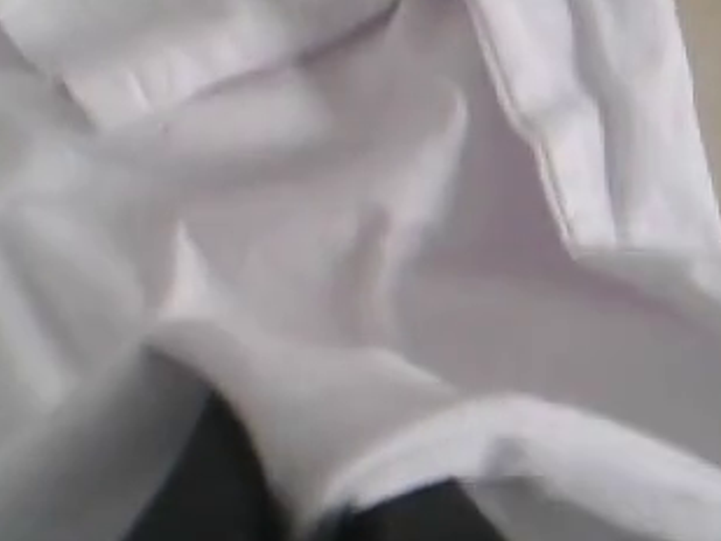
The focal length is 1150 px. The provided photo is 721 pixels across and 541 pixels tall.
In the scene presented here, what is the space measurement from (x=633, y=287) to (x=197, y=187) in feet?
0.334

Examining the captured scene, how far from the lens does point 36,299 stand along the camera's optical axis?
0.273 metres

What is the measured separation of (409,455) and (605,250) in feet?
0.498

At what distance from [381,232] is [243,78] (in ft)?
0.179

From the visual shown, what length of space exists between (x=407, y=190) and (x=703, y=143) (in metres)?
0.064

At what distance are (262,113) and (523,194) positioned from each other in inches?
2.60

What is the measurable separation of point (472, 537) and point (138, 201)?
0.200 metres

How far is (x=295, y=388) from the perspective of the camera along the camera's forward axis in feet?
0.367

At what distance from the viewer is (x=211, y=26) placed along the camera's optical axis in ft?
0.906

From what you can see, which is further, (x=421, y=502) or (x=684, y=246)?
(x=684, y=246)

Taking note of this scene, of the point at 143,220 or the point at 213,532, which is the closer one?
the point at 213,532

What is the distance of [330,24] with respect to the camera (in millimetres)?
271

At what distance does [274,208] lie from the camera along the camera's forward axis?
0.861 ft

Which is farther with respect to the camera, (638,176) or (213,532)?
(638,176)

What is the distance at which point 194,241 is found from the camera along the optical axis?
266 mm

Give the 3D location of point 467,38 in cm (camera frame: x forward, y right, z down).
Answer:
(26.1, 2.5, -5.3)

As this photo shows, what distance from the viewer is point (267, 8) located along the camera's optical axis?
10.83 inches

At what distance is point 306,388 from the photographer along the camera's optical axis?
11.2 cm

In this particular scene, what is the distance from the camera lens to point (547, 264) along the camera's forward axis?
0.248 m

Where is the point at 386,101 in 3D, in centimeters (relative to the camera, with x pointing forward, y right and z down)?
(26.5, 0.6, -3.9)

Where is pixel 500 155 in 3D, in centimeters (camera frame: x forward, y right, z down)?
(25.3, 3.1, -2.5)
